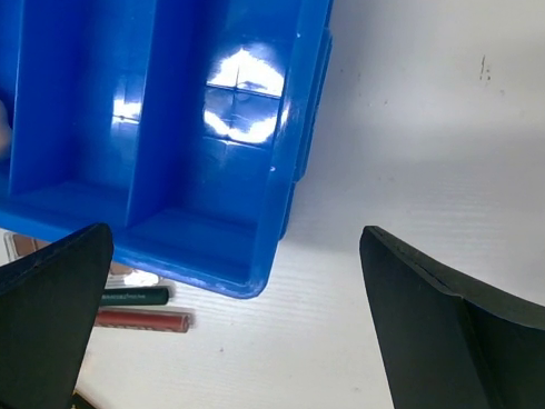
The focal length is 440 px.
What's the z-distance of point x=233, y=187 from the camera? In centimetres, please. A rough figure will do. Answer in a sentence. The distance from the camera to point x=233, y=187 is 29 cm.
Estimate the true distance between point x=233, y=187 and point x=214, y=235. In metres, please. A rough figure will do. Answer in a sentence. Measured point to point, point x=233, y=187 and point x=214, y=235 are 0.04 m apart.
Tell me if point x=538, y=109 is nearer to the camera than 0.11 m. No.
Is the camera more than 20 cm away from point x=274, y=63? Yes.
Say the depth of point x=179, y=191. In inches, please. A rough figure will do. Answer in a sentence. Along the camera's viewing axis, point x=179, y=191 is 12 in out.
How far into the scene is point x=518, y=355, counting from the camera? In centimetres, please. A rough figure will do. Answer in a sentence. In this image, the depth of point x=518, y=355 is roughly 6 cm.
